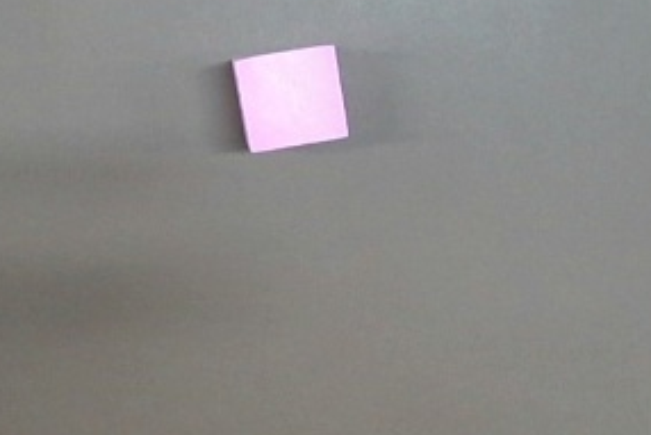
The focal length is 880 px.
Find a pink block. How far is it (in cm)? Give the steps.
Position in the image: (292, 101)
Endpoints: (242, 107), (341, 90)
Size in the image = sqrt((341 - 242)^2 + (107 - 90)^2) = 100 px
Physical size ≈ 6.2 cm
Depth = focal length * physical size / size in the image = 880 * 6.2 / 100 = 54.6 cm
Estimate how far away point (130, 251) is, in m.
0.616
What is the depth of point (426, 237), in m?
0.620
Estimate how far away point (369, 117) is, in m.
0.609
